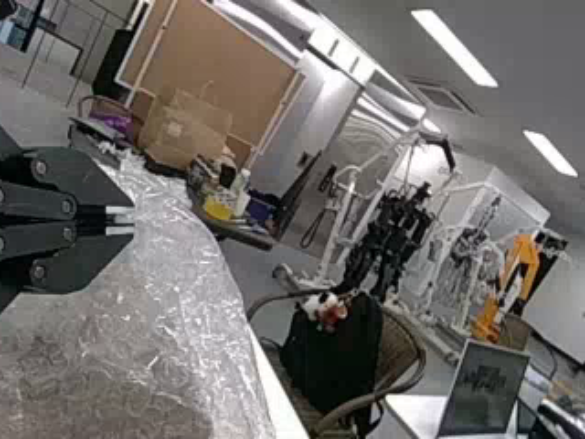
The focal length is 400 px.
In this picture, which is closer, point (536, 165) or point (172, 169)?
point (172, 169)

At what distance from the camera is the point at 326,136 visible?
192.72 inches

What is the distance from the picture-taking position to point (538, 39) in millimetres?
3026

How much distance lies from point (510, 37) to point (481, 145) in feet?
11.350

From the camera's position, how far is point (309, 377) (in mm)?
1306

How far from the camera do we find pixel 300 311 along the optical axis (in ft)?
4.578

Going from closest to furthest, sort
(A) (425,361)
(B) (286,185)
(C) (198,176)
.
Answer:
(A) (425,361) → (C) (198,176) → (B) (286,185)

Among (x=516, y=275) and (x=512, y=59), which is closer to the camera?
(x=512, y=59)

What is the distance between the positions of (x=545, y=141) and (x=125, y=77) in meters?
4.720

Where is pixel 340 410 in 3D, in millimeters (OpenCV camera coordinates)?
(128, 506, 1048)

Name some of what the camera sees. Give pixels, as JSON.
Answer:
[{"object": "bubble wrap", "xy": [165, 300]}]

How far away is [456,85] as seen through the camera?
475.5cm

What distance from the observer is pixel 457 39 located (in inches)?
144.11

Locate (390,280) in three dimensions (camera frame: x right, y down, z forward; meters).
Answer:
(0.806, 0.505, 3.273)

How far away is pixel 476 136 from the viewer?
6100 millimetres

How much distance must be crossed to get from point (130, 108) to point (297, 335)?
2.592 m

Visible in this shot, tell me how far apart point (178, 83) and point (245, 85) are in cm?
60.8

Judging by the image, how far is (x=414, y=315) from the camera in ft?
15.646
